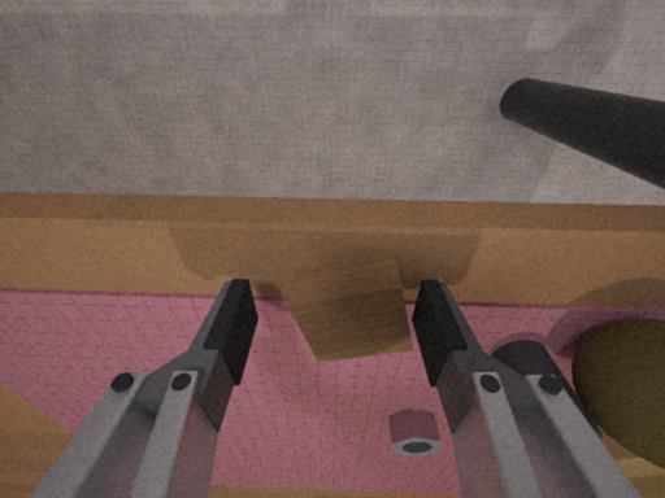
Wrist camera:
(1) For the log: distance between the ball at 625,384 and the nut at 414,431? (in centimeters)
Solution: The distance is about 11.7 centimeters.
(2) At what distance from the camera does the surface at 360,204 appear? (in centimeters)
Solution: Its depth is about 12.3 centimeters.
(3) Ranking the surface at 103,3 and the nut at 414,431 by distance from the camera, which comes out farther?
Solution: The surface at 103,3, by depth.
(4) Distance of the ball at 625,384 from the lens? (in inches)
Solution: 4.0 inches.
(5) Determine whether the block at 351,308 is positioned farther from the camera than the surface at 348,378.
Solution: no
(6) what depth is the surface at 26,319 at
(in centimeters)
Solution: Roughly 14.3 centimeters from the viewpoint.
